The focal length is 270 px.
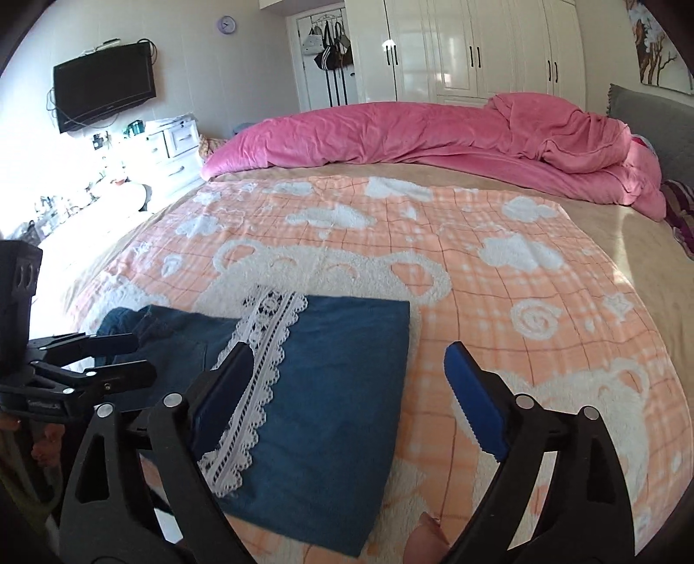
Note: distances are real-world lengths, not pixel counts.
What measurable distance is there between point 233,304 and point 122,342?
0.542ft

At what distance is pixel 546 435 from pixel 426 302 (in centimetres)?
24.5

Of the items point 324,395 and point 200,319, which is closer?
point 324,395

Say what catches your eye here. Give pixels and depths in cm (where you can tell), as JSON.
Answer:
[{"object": "white lace hem", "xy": [263, 373]}, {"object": "orange-and-white checked fleece blanket", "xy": [498, 303], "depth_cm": 27.3}, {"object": "crumpled pink duvet", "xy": [433, 133], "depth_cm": 68.9}, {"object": "wide bed", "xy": [607, 243]}]

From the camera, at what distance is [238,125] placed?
2150mm

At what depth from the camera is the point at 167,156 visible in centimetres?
125.9

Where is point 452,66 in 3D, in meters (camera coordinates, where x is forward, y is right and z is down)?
(1.772, 0.987, -1.959)

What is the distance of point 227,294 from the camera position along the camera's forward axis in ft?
1.128

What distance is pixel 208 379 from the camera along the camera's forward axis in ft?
0.267

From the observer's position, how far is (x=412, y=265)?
349 millimetres

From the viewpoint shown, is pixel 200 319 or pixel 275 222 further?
pixel 275 222

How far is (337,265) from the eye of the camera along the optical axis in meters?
0.370

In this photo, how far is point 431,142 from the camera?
0.697 meters

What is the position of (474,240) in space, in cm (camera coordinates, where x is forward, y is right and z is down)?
(37.9, 19.8, -5.6)

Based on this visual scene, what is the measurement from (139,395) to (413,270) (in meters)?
0.355

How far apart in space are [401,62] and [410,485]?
2.851m

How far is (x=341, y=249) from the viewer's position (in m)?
0.402

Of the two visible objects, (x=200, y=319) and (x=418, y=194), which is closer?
(x=200, y=319)
